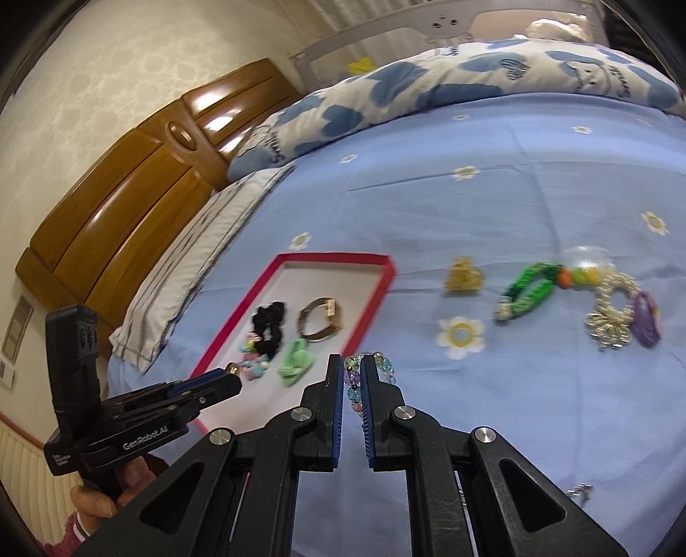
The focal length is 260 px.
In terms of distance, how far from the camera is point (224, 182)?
100.7 centimetres

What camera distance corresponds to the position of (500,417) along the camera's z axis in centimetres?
16.4

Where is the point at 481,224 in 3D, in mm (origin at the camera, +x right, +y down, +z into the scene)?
(170, -88, 298)

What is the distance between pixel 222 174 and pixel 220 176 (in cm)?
1.8

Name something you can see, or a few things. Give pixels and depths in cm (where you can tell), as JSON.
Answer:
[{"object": "blue crystal bead bracelet", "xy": [377, 362]}, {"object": "blue sheet", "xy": [515, 407], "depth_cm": 16.3}, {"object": "green braided band", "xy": [530, 287]}, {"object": "yellow clip", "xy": [463, 277], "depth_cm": 24.8}, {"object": "heart-print quilt", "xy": [429, 86], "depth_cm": 57.5}]

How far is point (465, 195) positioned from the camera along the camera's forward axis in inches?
13.57

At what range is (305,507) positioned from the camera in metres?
0.174

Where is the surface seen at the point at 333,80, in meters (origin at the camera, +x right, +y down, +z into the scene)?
(-0.098, -1.373, 1.288)

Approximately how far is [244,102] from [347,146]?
86.6 centimetres

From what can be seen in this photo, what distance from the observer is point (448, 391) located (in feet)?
0.656

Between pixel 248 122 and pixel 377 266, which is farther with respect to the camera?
pixel 248 122

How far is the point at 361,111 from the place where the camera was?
695 millimetres

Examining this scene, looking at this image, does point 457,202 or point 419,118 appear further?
point 419,118

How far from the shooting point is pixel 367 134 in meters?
0.705

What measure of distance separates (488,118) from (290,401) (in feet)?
2.328

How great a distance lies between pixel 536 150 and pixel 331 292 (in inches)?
17.40

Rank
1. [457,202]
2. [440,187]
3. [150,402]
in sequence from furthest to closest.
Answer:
[440,187], [457,202], [150,402]

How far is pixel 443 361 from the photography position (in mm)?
220
